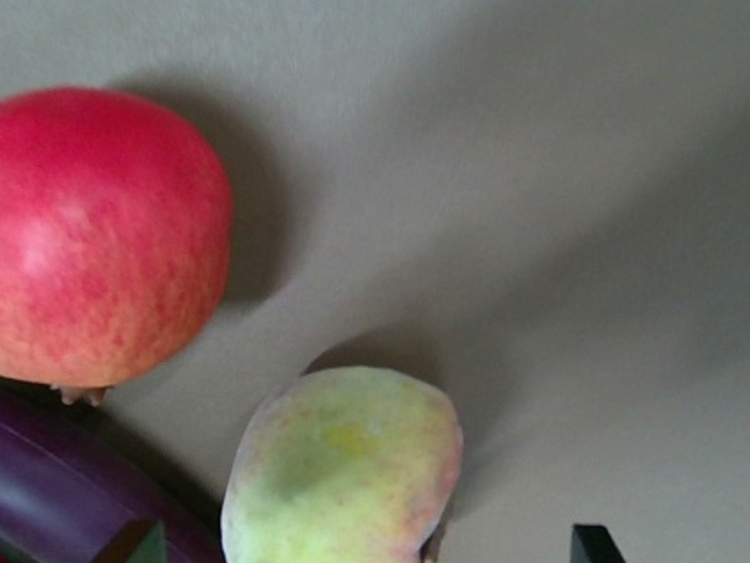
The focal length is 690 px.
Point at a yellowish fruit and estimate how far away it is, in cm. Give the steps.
Position in the image: (343, 501)
Opposite edges: (234, 467), (437, 525)
Apparent size = √((437 − 234)² + (525 − 467)²) = 211 px
Real size ≈ 6.0 cm
Distance = focal length × real size ÷ apparent size = 690 × 6.0 ÷ 211 = 19.6 cm
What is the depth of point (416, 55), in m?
0.194
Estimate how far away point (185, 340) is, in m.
0.184
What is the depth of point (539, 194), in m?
0.204
